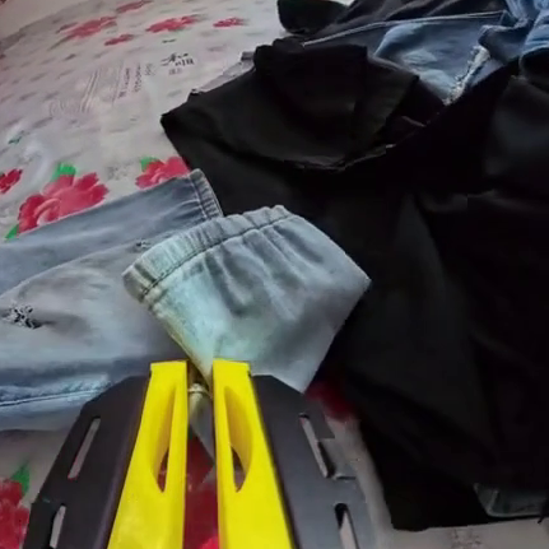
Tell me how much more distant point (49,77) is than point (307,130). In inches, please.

Roughly 13.7 inches.

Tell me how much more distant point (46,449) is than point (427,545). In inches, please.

Roughly 1.7 inches.

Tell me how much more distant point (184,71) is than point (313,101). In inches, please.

Roughly 8.4 inches.

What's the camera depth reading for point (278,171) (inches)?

Roughly 18.3 inches.

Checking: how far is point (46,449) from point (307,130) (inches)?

Roughly 19.6 inches.

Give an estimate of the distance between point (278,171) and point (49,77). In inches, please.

Roughly 33.3 inches.

